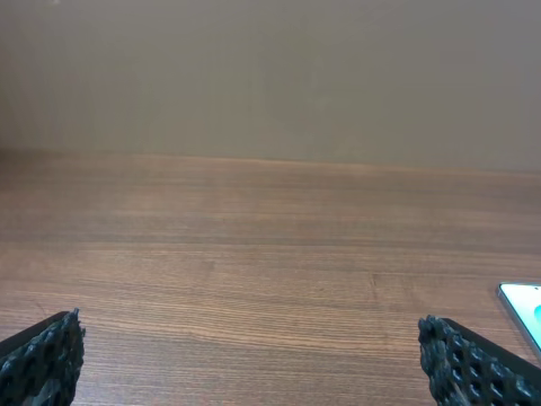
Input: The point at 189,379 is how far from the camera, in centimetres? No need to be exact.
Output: 27 centimetres.
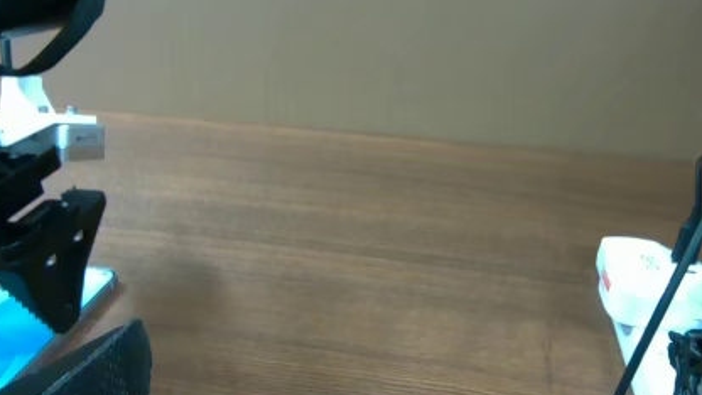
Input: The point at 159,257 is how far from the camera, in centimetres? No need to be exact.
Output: 44 centimetres.
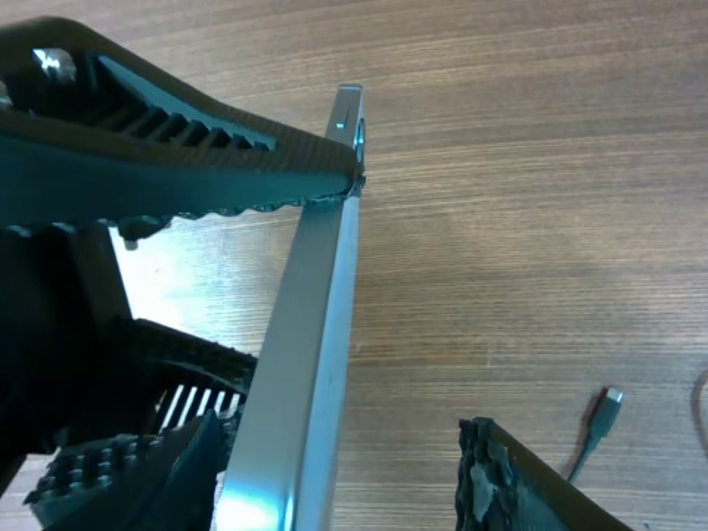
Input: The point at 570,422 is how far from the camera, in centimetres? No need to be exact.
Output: 31 centimetres.
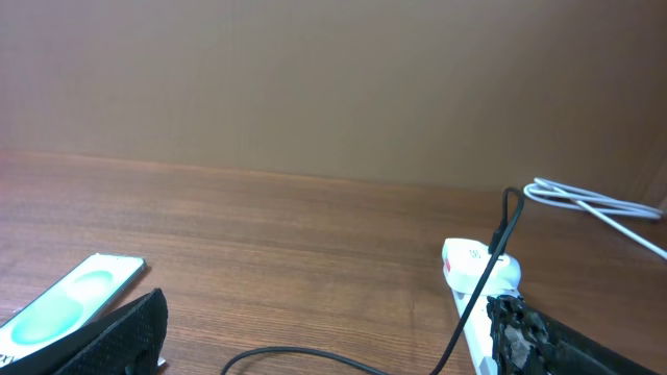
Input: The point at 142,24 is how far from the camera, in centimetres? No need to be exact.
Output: 56 centimetres.
